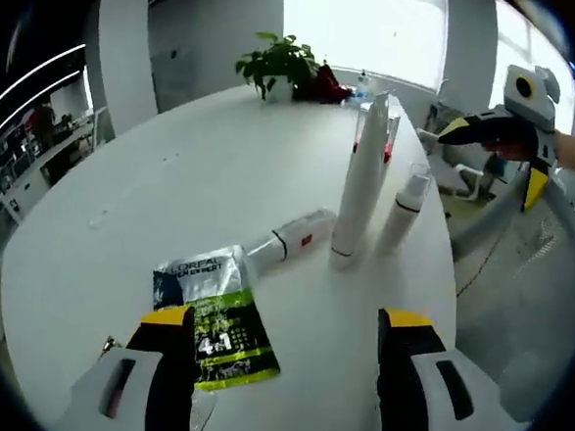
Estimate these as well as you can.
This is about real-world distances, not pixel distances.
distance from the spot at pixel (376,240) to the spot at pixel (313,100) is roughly 85.1 cm
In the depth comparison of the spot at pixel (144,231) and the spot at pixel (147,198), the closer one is the spot at pixel (144,231).
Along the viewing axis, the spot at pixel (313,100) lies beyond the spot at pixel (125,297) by 69.5 cm.
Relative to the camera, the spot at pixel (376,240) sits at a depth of 26.2 cm.
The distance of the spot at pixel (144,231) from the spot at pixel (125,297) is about 11.4 cm.
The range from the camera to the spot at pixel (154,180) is 36.7 cm.
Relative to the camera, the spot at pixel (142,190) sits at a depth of 34.4 cm.
